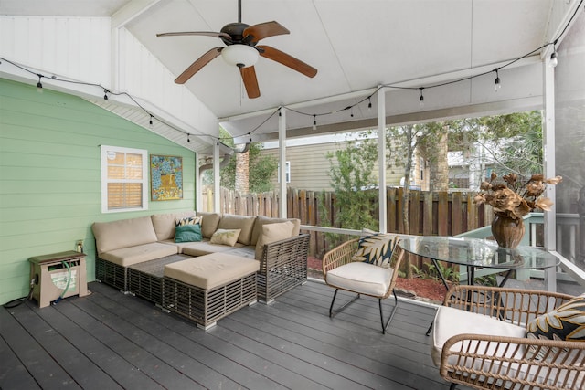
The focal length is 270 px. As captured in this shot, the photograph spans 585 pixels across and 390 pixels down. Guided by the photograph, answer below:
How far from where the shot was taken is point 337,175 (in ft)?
15.7

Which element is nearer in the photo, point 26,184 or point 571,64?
point 571,64

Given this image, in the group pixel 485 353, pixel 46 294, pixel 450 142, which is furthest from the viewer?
pixel 450 142

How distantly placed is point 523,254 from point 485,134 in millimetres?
2314

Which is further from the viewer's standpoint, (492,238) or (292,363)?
(492,238)

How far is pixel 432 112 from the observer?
369cm

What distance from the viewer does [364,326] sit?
268cm

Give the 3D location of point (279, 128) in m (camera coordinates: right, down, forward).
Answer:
(-0.23, -1.13, 4.60)

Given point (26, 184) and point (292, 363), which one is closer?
point (292, 363)

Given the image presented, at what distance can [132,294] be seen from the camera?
11.5 ft

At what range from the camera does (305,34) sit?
10.5 ft

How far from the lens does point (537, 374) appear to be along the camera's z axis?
1.25 metres

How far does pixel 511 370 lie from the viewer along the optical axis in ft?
4.46

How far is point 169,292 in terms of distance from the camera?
2982 mm

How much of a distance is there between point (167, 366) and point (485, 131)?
15.7 ft

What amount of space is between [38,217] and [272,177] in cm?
452

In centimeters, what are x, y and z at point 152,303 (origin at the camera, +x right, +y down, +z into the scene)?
(-168, 130, 324)

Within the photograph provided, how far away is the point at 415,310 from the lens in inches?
119

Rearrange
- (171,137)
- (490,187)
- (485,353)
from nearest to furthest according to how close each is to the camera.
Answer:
(485,353) < (490,187) < (171,137)

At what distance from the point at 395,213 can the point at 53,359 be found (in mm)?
4216

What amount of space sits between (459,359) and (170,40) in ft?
15.5

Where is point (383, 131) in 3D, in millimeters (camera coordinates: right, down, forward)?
(1204, -835, 3582)

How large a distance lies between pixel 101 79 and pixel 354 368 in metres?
4.43
